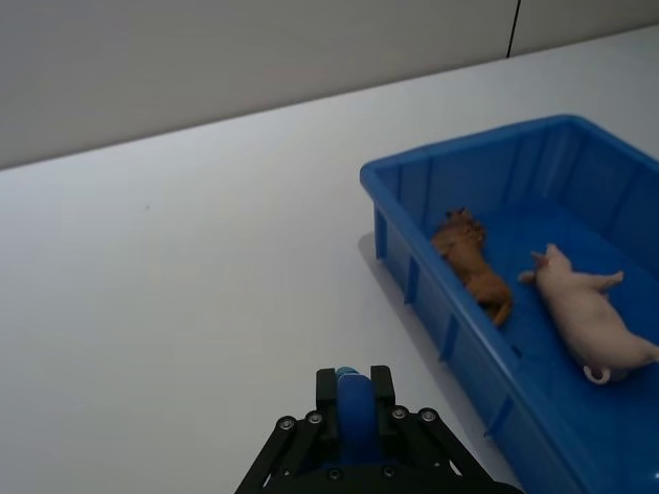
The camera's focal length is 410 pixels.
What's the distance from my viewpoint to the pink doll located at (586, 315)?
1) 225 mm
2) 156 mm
1)
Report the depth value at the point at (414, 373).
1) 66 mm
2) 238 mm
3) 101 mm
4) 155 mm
2)
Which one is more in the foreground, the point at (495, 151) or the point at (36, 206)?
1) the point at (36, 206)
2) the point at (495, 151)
2)
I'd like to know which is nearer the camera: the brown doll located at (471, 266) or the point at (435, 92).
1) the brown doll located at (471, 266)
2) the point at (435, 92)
1)
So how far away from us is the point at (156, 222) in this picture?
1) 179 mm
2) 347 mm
2)
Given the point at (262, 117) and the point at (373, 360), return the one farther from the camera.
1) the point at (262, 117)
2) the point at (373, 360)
1)
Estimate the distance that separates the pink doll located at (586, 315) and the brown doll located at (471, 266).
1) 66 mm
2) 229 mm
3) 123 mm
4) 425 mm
1)
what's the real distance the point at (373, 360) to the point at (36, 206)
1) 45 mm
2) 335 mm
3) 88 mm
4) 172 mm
2)
